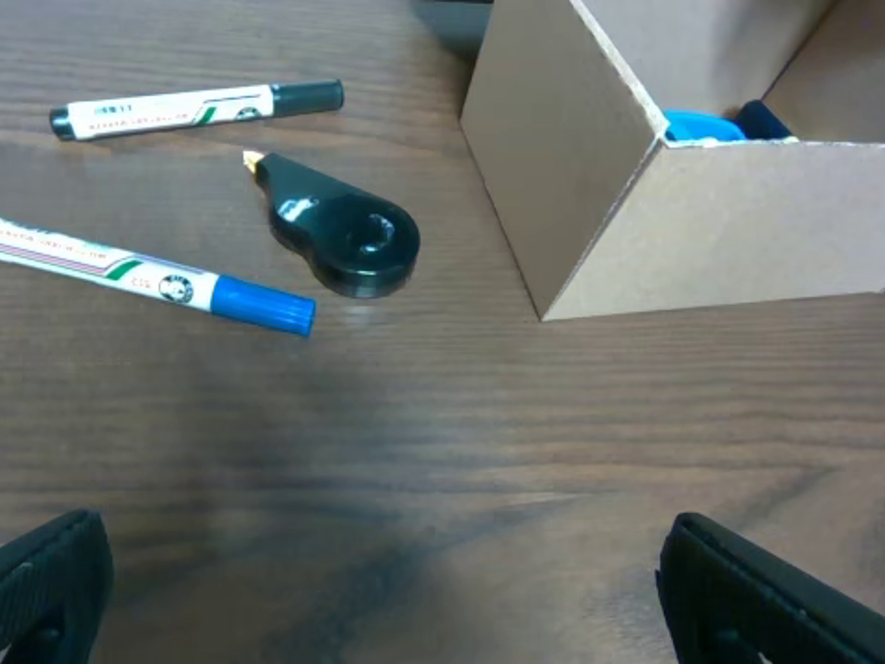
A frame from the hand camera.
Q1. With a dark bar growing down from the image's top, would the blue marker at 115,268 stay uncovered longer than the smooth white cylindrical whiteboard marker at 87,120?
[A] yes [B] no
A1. A

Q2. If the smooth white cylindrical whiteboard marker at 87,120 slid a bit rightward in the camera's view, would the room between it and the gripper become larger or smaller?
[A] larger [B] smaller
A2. B

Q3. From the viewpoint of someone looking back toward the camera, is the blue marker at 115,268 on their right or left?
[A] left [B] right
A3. B

